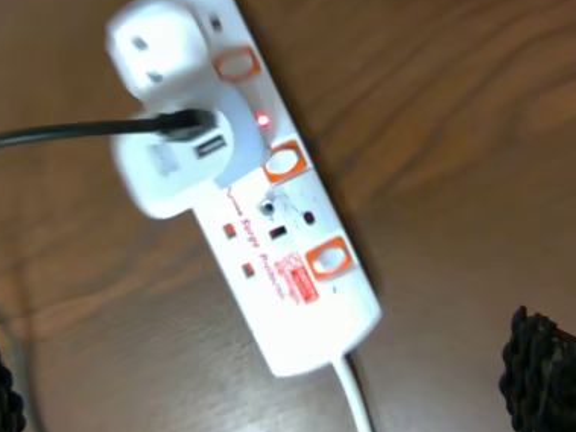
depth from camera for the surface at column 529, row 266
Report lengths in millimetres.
274 mm.
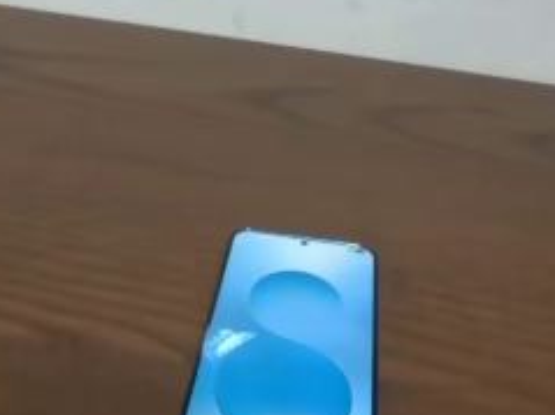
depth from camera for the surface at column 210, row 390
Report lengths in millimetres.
302 mm.
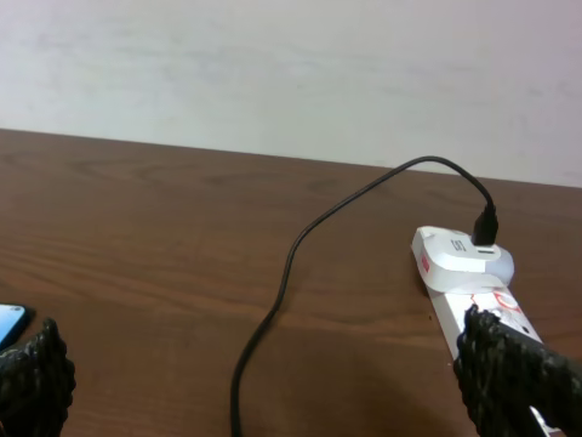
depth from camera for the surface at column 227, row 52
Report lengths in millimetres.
550 mm.
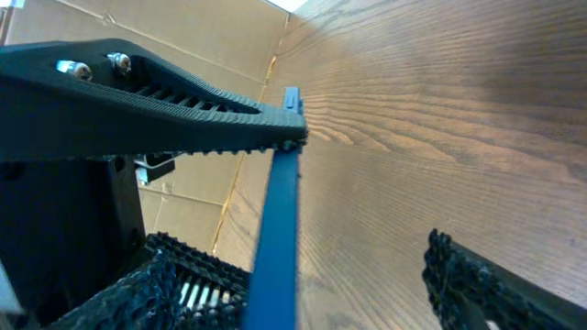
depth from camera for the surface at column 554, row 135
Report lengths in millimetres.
202 mm.
